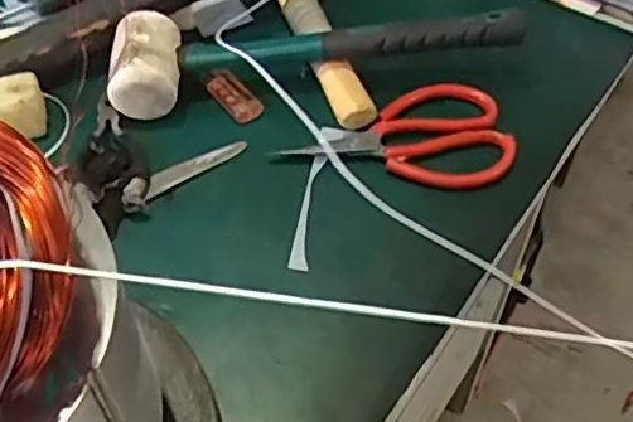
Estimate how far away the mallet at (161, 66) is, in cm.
53.0
